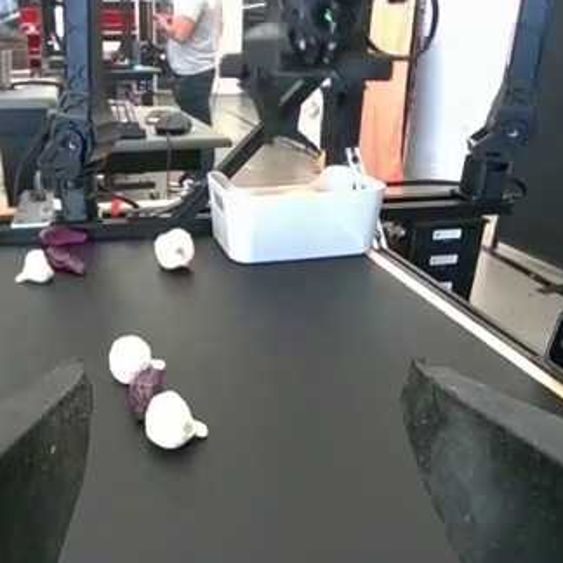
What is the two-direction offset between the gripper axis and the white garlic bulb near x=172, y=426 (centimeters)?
Left 2.7 centimetres and down 14.5 centimetres.
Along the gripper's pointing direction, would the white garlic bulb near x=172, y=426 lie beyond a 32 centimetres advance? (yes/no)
No.
